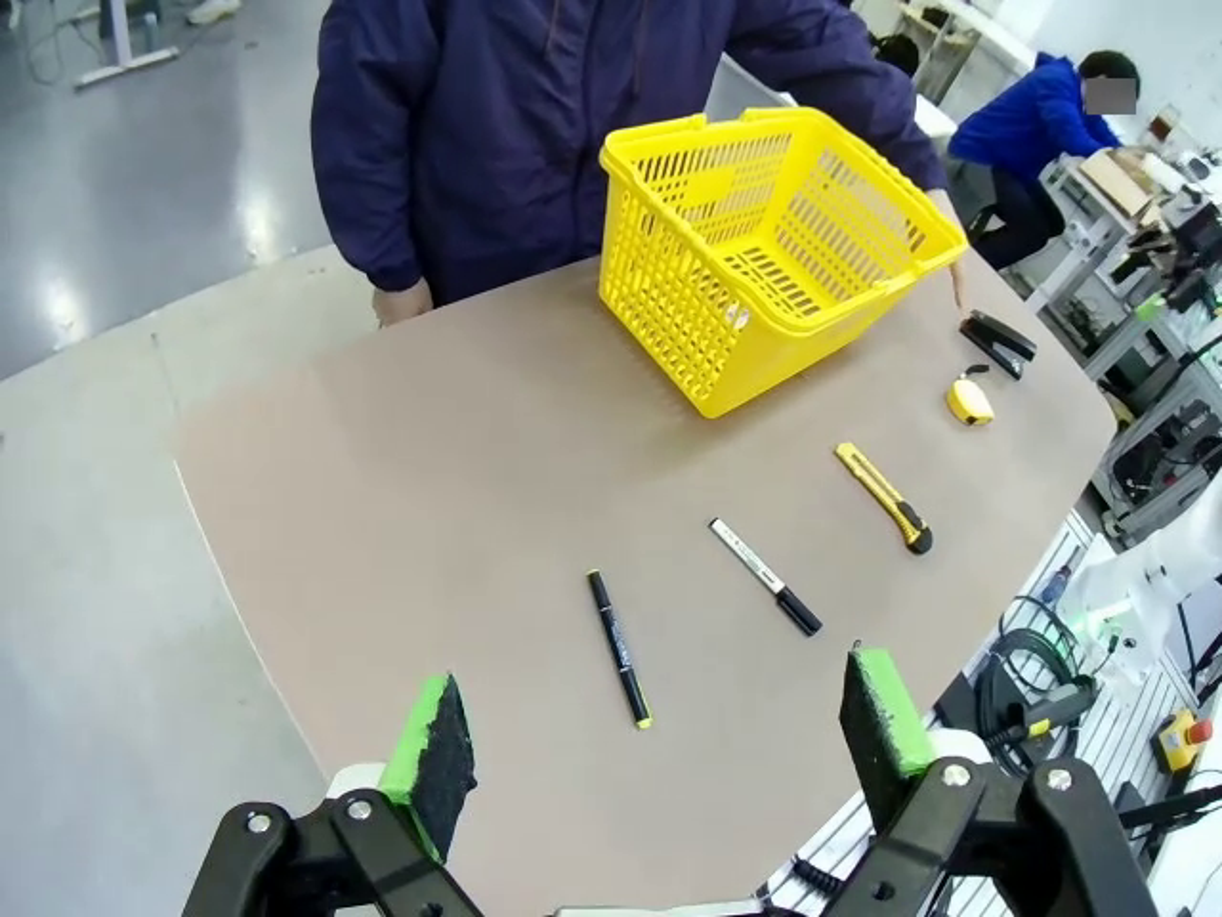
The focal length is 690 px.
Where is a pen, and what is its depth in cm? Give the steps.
Location: (787, 600)
Edges: (712, 520), (815, 631)
Apparent span = √((815 − 712)² + (631 − 520)²) = 151 px
Actual span ≈ 13.7 cm
Depth = focal length × actual span ÷ apparent span = 690 × 13.7 ÷ 151 = 62.6 cm
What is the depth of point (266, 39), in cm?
237.1
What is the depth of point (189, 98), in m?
2.063
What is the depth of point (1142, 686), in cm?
81.9
